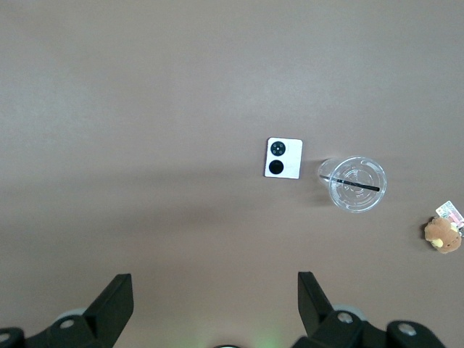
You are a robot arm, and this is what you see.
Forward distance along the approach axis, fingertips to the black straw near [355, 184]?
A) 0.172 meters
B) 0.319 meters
B
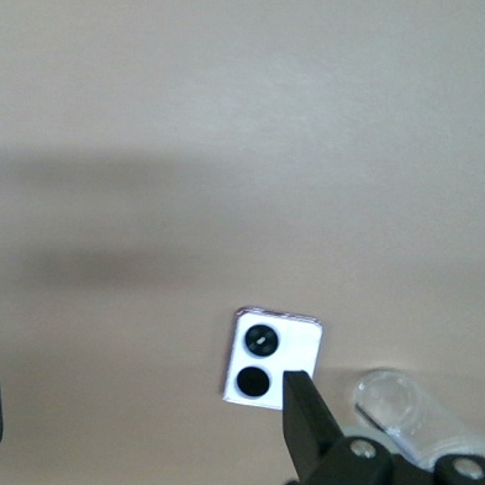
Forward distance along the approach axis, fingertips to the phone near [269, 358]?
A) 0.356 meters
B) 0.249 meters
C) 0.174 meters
B
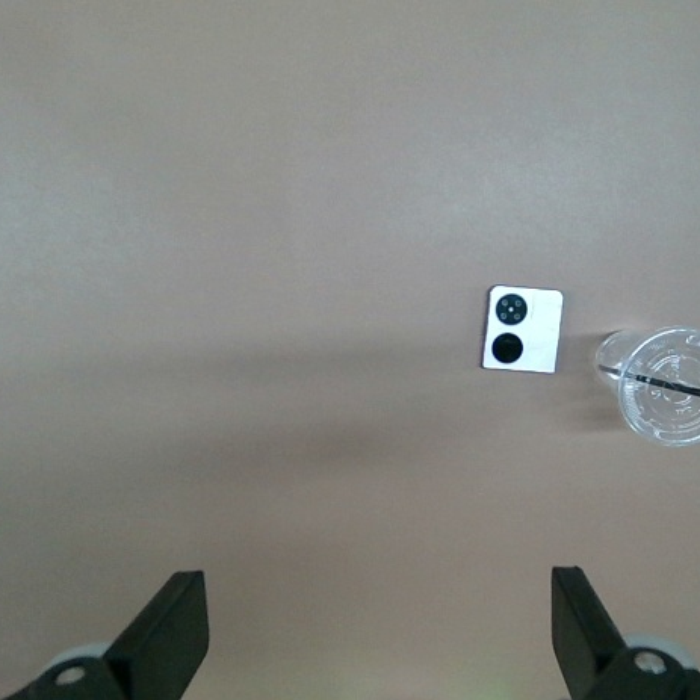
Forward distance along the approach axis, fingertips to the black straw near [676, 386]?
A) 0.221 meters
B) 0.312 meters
B
